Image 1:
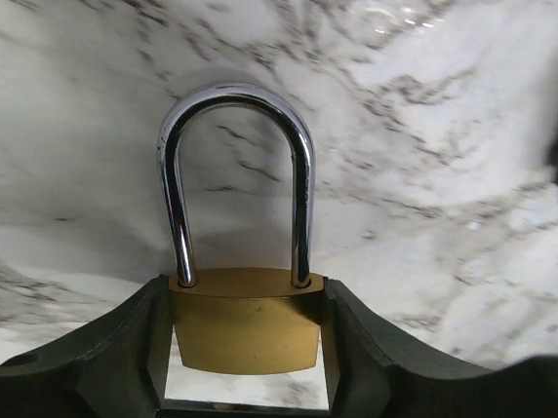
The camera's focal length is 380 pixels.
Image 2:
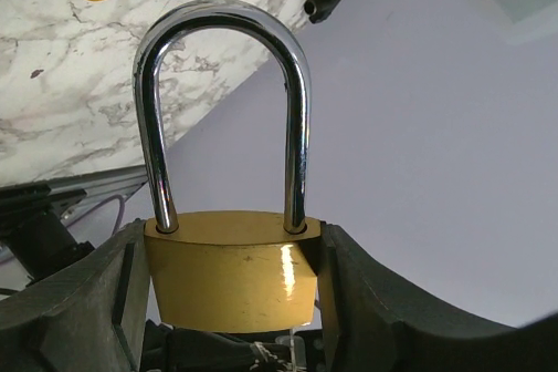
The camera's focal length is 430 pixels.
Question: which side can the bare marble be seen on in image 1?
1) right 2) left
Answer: 1

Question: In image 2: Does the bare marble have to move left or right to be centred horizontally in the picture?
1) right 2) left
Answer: 1

